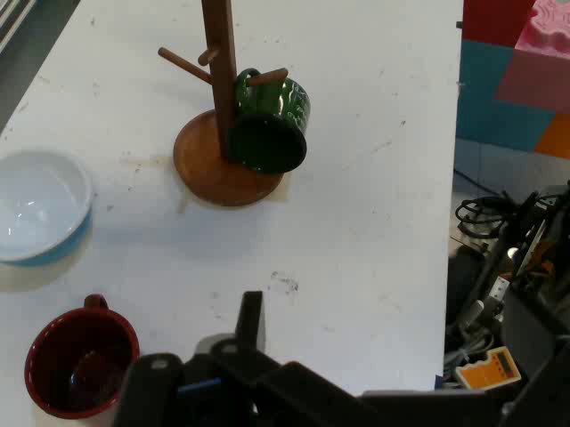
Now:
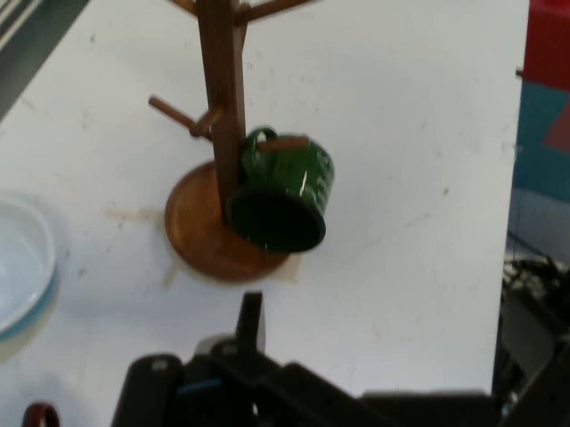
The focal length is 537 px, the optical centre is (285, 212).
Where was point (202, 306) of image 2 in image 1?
[212, 225]
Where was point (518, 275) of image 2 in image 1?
[481, 210]
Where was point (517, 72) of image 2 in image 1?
[458, 25]
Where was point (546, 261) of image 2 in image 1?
[503, 197]
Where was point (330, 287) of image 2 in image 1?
[315, 203]
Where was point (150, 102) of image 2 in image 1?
[158, 53]
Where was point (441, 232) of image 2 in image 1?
[401, 153]
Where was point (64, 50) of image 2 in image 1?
[69, 34]
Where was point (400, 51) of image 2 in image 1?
[357, 13]
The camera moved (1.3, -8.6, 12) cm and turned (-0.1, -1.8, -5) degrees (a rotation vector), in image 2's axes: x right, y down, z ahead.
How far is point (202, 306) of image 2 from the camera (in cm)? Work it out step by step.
In image 1: (212, 225)
Lens distortion: small
With the camera's turn undone = (212, 225) rotated by (0.1, 1.8, 5) degrees = (228, 218)
Parallax in y = 218 - 306 = -88 px
Pixels from centre = 218 - 212 = 6 px
Depth = (focal length * move down - pixels from centre * move ahead) / parallax = (537 * (-8.6) - 6 * 12) / (-88) = (-4618.2 - 72) / (-88) = -4690.2 / (-88) = 53.3 cm
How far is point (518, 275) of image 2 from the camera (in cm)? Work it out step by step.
In image 1: (481, 210)
Lens distortion: small
With the camera's turn undone = (481, 210) rotated by (0.1, 1.8, 5) degrees = (500, 227)
Parallax in y = 227 - 275 = -48 px
Pixels from centre = 227 - 212 = 15 px
Depth = (focal length * move down - pixels from centre * move ahead) / parallax = (537 * (-8.6) - 15 * 12) / (-48) = (-4618.2 - 180) / (-48) = -4798.2 / (-48) = 100.0 cm
